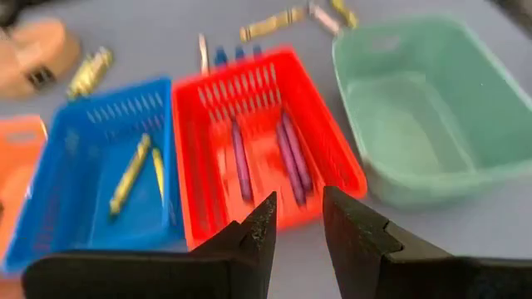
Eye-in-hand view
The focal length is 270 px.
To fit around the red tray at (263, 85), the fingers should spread 11.3 cm.
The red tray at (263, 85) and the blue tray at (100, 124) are 16.6 cm apart.
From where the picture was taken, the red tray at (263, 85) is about 25.7 cm away.
